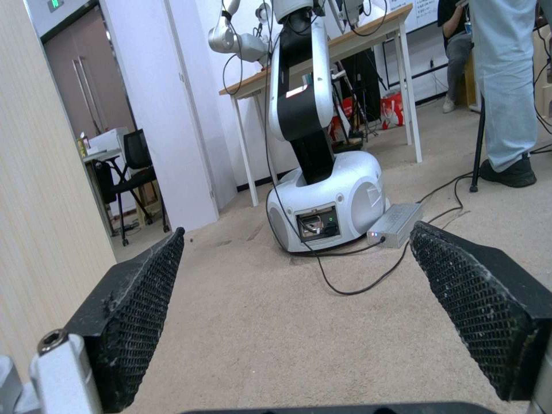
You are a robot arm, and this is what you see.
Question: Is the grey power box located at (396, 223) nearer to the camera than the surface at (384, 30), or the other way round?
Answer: grey power box located at (396, 223)

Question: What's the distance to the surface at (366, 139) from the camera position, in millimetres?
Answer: 2584

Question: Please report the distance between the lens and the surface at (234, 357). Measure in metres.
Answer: 0.784

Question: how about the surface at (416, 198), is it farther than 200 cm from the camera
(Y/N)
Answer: N.

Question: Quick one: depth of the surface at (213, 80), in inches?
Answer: 93.3

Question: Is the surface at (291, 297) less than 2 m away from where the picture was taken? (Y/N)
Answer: Y.

